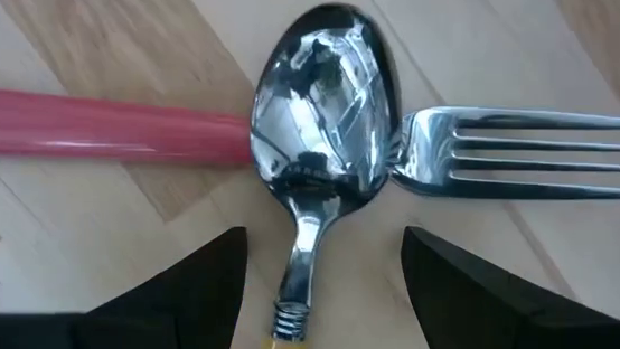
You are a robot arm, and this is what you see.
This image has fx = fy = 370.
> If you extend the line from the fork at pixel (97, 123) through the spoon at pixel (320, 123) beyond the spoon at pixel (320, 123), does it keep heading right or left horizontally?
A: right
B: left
A: right
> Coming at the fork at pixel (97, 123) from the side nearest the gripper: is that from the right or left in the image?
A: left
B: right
B: right
